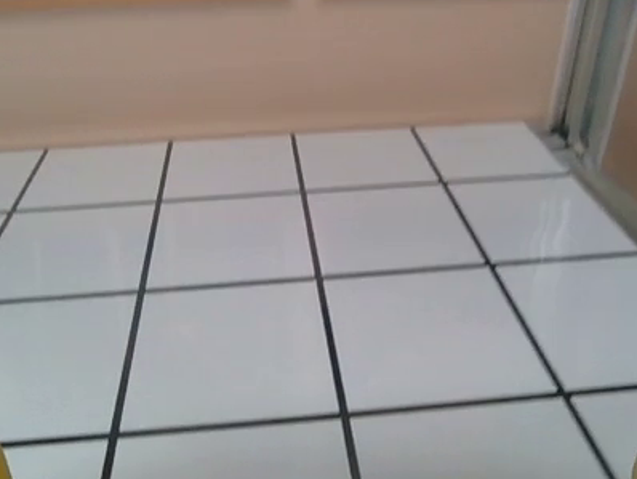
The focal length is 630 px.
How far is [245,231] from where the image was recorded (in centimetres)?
40.2

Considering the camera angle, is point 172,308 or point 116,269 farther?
point 116,269

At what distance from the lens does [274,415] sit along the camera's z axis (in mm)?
277

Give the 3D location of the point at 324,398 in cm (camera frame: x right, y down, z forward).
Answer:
(0.2, 7.2, 28.6)

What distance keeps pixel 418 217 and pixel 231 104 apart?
0.220m

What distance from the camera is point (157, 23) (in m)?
0.505

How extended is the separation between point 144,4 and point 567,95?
0.371m

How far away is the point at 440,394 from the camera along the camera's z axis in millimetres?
286

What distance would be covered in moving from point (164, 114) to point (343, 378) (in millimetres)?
337

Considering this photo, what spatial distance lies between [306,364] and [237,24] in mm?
321

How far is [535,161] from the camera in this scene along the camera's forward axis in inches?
18.84

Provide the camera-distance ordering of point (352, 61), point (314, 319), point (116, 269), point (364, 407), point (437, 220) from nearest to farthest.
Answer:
point (364, 407) → point (314, 319) → point (116, 269) → point (437, 220) → point (352, 61)

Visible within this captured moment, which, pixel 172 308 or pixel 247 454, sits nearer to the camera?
pixel 247 454

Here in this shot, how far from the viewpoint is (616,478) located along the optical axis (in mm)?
249

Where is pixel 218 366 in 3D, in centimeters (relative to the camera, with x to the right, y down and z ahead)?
(-4.8, 6.1, 30.3)

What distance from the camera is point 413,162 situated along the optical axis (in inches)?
18.85

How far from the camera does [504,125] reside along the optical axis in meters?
0.533

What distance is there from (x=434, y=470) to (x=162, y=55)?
15.82 inches

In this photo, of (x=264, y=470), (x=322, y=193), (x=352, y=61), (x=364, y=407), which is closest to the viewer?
(x=264, y=470)

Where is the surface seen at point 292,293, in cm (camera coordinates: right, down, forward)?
(-1.5, 3.0, 34.8)

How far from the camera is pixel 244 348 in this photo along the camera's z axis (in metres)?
0.312

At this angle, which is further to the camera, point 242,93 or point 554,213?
point 242,93

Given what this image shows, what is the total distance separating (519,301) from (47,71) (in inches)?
16.26
